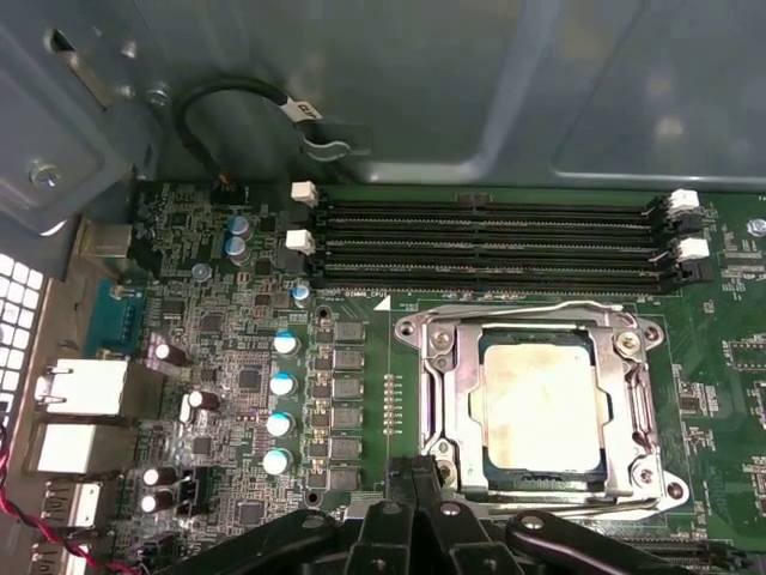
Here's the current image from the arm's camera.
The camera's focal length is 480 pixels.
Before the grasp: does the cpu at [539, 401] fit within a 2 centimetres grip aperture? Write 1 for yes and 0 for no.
0

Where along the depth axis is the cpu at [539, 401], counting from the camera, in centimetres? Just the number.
16.6

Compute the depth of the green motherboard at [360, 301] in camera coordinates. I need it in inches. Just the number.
7.3

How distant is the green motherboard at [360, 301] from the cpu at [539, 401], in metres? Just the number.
0.075

